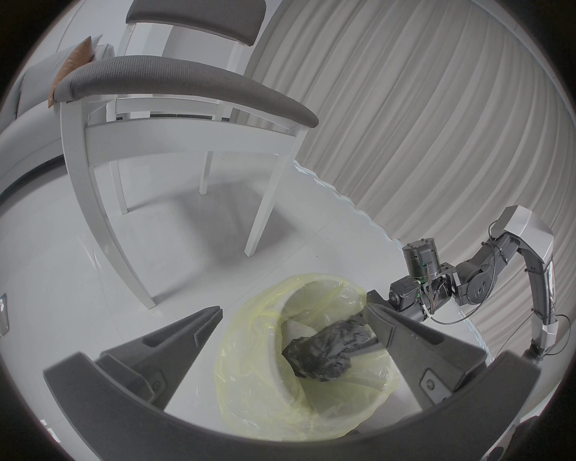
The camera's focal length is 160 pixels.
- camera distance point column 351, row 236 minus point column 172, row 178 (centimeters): 27.1
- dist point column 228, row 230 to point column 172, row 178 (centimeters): 42.0
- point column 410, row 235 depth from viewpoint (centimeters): 104.8
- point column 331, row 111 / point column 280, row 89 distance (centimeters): 62.2
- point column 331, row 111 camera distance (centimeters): 108.4
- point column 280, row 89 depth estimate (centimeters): 122.1
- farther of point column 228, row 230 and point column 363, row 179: point column 363, row 179
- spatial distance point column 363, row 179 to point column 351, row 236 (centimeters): 57.0
